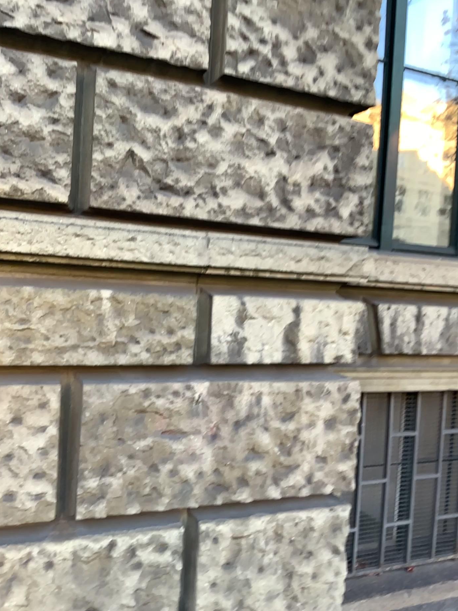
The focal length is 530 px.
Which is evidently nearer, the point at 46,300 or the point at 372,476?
the point at 46,300

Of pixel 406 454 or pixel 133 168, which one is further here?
pixel 406 454

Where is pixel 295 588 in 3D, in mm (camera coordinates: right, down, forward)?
(257, 1100, 2079)

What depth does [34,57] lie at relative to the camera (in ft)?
5.30

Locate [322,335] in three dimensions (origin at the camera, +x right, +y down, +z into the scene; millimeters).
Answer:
(361, 115, 2056)

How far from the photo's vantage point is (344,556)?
2578mm

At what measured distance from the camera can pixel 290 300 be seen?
2021 mm

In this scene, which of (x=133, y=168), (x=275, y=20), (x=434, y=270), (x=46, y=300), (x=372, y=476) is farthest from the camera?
(x=372, y=476)

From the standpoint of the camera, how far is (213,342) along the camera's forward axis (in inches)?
74.8

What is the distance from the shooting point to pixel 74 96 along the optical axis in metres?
1.70

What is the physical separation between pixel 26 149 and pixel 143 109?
402mm

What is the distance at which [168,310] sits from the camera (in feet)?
5.98

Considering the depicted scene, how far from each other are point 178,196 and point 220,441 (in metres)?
0.89

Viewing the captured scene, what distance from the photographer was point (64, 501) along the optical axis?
1.72 m

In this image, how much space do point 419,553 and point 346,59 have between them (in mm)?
2562

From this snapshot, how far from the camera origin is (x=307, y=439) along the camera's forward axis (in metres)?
2.06

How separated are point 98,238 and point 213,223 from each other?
0.41 meters

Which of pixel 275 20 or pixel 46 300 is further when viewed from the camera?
pixel 275 20

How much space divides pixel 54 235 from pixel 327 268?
994 millimetres

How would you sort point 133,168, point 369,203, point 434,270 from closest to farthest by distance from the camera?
point 133,168
point 369,203
point 434,270

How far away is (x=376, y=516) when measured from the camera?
112 inches

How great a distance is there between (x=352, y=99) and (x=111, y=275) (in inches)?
45.3

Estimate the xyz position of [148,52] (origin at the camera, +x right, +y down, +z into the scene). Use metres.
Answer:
(-0.27, -0.84, 1.75)
